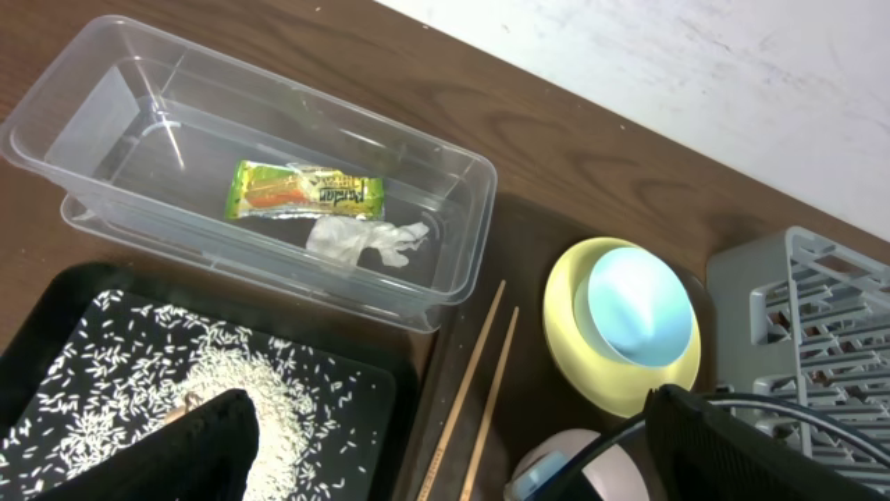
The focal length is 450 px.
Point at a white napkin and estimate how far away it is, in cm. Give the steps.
Location: (341, 235)
Opposite edges: (309, 238), (418, 246)
Size in pixels = sqrt((418 - 309)^2 + (246 - 238)^2) = 109 px
Real size ≈ 9.9 cm
Distance = focal length * real size / size in pixels = 450 * 9.9 / 109 = 40.9 cm
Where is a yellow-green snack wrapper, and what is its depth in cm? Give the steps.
Location: (295, 189)
Opposite edges: (231, 189), (383, 190)
Size in pixels = sqrt((383 - 231)^2 + (190 - 189)^2) = 152 px
Real size ≈ 13.2 cm
Distance = focal length * real size / size in pixels = 450 * 13.2 / 152 = 39.1 cm
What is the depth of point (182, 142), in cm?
40.9
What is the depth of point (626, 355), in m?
0.450
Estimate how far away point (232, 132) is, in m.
0.421
